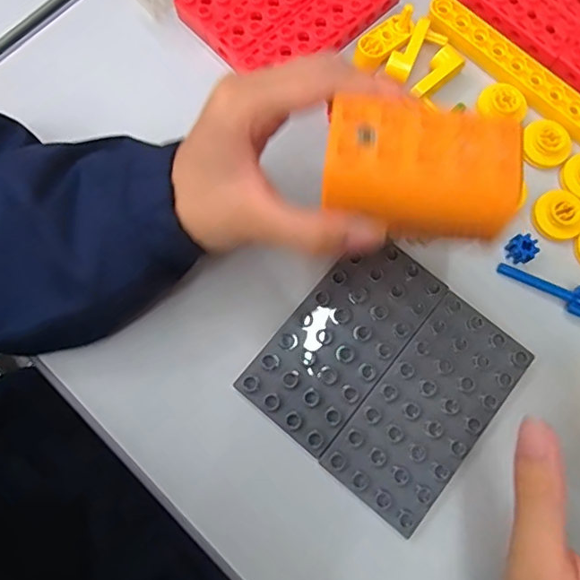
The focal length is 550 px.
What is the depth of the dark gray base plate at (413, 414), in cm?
31.6
